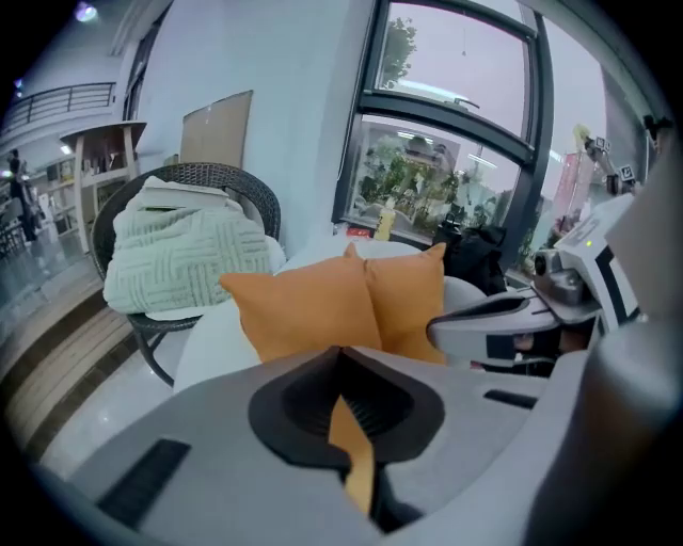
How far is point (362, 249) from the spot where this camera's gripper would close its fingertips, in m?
0.29

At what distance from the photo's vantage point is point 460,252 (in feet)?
1.60

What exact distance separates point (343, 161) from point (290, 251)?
475 mm

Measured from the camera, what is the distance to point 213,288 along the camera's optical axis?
0.778 ft

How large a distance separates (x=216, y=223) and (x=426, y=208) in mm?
905

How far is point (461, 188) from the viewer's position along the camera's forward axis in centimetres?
66.1

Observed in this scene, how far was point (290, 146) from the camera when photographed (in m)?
0.47

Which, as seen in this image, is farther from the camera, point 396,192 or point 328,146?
point 396,192

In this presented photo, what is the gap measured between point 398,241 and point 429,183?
1.140ft

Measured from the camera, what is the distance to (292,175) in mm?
519

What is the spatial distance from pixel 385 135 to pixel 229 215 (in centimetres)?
81.3

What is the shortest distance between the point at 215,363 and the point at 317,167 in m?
0.58

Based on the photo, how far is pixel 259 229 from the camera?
1.065 ft

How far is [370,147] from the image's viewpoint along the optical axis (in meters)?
0.71

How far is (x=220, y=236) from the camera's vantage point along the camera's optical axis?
10.35 inches

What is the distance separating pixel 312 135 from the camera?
0.43 meters

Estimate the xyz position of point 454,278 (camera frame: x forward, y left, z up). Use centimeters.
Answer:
(43.5, -34.9, -3.0)

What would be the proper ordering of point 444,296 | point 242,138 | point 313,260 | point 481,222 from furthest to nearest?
point 481,222 → point 242,138 → point 444,296 → point 313,260

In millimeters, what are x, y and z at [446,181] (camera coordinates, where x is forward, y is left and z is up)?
(675, -541, 447)

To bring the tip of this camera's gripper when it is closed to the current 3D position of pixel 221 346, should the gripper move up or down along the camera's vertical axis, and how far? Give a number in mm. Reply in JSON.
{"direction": "down", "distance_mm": 59}

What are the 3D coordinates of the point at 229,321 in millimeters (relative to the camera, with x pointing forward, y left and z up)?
(213, 170, -81)

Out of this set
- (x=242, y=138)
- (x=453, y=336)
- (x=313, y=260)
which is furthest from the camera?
(x=242, y=138)

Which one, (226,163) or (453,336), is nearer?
(453,336)

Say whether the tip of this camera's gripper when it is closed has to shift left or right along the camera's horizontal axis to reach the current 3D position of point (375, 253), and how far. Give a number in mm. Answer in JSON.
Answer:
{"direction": "right", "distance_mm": 75}

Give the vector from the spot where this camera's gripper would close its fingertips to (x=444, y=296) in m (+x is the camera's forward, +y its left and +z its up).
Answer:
(0.305, -0.293, -0.028)

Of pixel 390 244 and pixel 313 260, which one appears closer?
pixel 313 260

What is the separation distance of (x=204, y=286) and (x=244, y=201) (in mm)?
442
